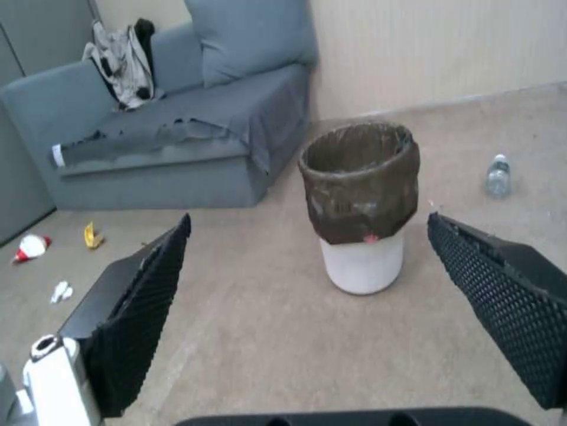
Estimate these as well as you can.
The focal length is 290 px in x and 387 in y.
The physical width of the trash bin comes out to 230 millimetres.
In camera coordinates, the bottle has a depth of 843 millimetres.
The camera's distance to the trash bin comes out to 565 millimetres.
